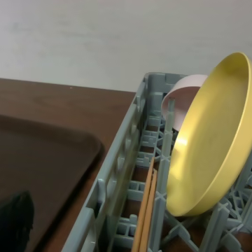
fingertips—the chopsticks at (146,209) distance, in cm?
About 18.9 centimeters.
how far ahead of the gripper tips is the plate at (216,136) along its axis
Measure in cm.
17.1 centimeters forward.
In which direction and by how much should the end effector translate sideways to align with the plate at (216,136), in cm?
About 9.0 centimeters to the right, I think.
